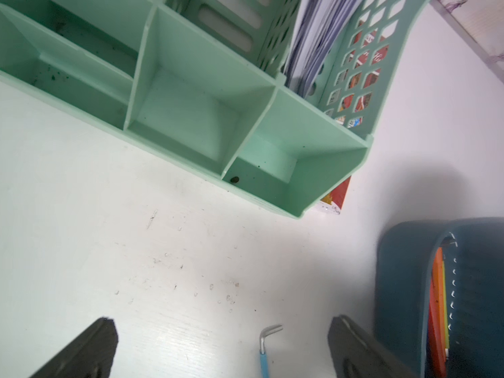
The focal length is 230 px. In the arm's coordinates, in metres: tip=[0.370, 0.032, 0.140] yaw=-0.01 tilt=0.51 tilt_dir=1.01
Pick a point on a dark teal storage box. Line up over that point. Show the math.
Dark teal storage box: at (485, 279)
Going straight down, the gripper lands at: (186, 248)
Offset right in the picture ≈ 0.376 m
Offset up in the picture ≈ -0.057 m
Picture right, in the arm's axes = (cos(yaw), sin(yaw)) = (cos(-0.01), sin(-0.01)) = (1.000, -0.010)
Picture up, in the arm's axes = (-sin(yaw), cos(yaw)) = (0.010, 1.000)
Move = offset right · picture right + offset up · picture up = 0.376 · (1.000, -0.010) + (-0.057) · (0.010, 1.000) = (0.375, -0.061) m
Goal = tip + move = (0.370, 0.032) + (0.375, -0.061) = (0.745, -0.029) m
Distance to move = √(0.375² + (-0.061)²) = 0.380 m
Already lined up (within 0.02 m)? 0.380 ≥ 0.02, so no
